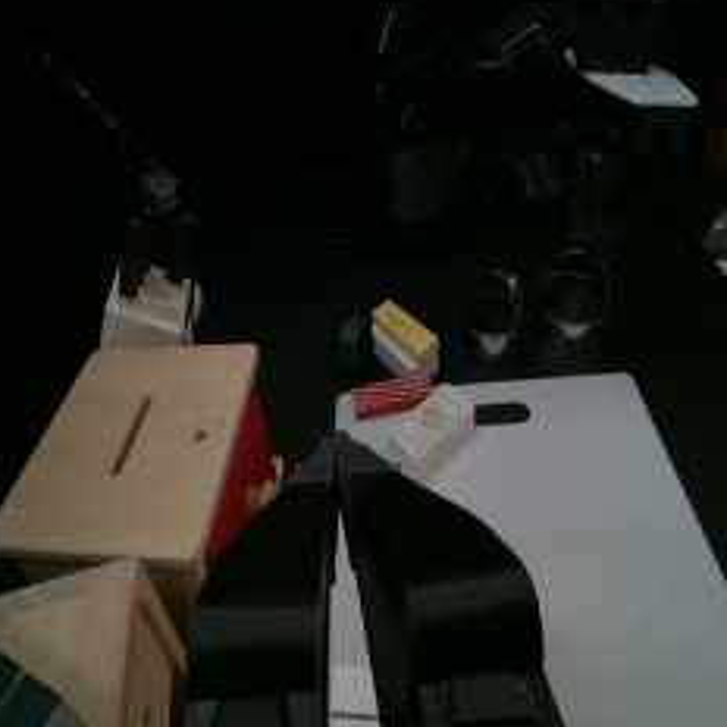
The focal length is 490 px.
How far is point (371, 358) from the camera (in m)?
0.504
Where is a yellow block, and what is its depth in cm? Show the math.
Location: (399, 330)
Opposite edges: (374, 339), (437, 339)
Span in pixels = 437 - 374 = 63 px
Real span: about 6.2 cm
Depth = focal length * real span / span in pixels = 490 * 6.2 / 63 = 48.2 cm
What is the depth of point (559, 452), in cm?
41.0
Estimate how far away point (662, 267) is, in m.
0.529
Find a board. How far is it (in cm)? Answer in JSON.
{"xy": [549, 512], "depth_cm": 38.0}
